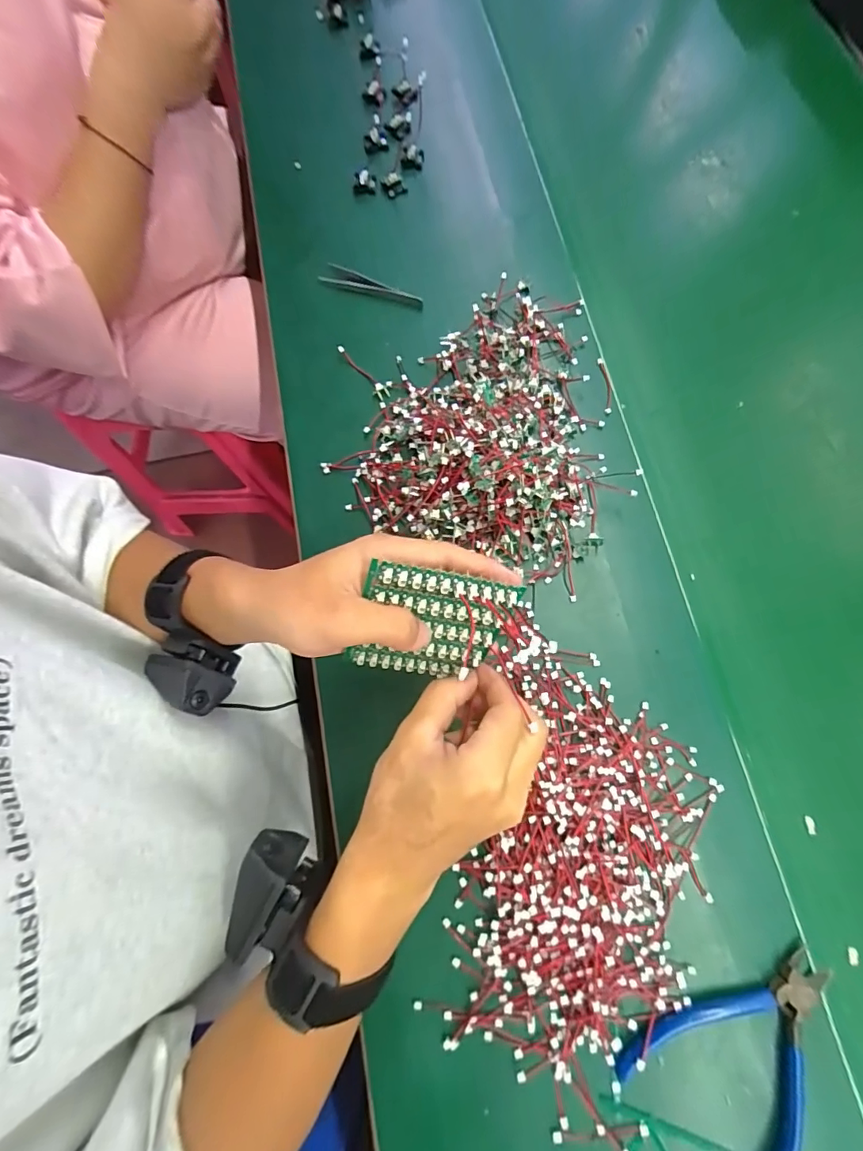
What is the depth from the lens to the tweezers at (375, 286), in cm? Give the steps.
Opposite edges: (319, 275), (423, 303)
Physical size parallel to the image plane ≈ 10.3 cm
Apparent size = √((423 - 319)² + (303 - 275)²) = 108 px
Focal length ≈ 480 px
Distance from the camera = focal length · physical size / apparent size = 480 · 10.3 / 108 = 45.8 cm
